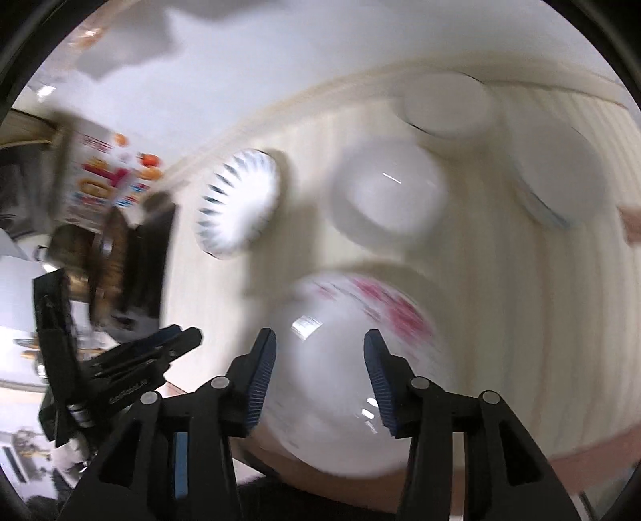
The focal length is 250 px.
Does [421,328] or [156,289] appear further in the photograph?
[156,289]

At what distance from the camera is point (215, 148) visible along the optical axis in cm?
40.6

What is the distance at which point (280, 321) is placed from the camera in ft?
0.89

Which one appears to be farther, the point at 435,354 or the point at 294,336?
the point at 294,336

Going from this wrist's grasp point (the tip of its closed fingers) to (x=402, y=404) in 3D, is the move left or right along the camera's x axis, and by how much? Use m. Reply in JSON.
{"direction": "right", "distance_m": 0.026}

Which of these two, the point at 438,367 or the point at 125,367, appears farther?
the point at 438,367

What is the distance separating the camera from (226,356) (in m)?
0.34

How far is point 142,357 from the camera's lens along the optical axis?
0.15m

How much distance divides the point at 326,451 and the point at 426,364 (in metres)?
0.15

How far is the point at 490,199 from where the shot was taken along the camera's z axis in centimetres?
20.1

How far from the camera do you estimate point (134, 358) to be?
0.465 feet

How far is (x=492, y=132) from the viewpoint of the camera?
0.20 metres

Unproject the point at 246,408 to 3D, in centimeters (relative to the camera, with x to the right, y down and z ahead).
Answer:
(-2.3, 4.4, 6.9)

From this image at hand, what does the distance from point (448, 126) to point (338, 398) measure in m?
0.29

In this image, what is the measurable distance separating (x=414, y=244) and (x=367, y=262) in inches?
2.09

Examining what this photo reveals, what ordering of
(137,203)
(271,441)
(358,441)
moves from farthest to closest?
(137,203), (271,441), (358,441)

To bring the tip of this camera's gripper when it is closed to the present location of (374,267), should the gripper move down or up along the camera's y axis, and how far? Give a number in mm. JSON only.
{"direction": "up", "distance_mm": 41}

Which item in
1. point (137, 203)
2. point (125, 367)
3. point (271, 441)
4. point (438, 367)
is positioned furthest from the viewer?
point (137, 203)

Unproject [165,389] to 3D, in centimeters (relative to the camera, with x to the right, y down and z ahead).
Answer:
(-34.2, 26.0, 42.6)

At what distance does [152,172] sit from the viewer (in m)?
0.47

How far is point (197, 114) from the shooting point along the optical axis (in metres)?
0.32

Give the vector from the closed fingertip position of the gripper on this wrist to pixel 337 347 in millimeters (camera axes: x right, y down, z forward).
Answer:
(17, 39, 110)

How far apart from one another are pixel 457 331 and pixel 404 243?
0.342 ft

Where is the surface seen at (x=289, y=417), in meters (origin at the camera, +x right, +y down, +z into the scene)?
(-0.033, 0.162, 0.241)

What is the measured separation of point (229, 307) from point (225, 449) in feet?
1.06

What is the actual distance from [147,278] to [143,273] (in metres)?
0.02

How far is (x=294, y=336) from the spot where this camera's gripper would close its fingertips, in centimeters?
13.9
